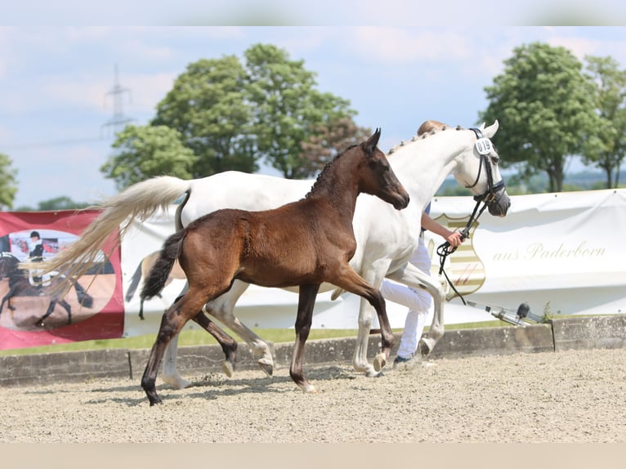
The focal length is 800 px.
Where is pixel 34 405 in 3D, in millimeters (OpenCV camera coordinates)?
(-2269, 1396, 6500)

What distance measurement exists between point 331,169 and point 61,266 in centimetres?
252

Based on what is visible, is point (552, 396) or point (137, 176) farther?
point (137, 176)

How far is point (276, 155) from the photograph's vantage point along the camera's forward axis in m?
62.6

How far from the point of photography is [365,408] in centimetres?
559

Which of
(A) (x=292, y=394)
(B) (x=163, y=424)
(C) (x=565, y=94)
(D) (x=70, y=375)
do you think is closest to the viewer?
(B) (x=163, y=424)

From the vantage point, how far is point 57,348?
10.4 meters

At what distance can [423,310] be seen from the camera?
26.2 feet

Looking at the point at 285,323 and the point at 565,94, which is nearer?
the point at 285,323

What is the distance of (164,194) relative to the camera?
277 inches

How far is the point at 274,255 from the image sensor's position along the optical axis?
6.04 metres

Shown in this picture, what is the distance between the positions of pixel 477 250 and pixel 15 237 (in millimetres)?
5139

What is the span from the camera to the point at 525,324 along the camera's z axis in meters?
9.05

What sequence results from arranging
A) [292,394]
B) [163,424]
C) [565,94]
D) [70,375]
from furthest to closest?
[565,94] → [70,375] → [292,394] → [163,424]

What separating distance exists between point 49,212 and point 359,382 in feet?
12.6

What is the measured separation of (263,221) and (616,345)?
4667 millimetres

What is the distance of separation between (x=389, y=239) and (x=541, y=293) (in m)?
2.90

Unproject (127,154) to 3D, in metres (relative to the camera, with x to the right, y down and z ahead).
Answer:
(-14.09, -6.13, 60.69)

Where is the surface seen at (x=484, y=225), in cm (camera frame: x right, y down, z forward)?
(201, -10, 937)

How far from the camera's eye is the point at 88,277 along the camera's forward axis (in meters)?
8.52

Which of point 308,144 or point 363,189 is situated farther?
point 308,144

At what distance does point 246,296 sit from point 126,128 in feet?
179

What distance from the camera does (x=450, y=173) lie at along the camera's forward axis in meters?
7.88
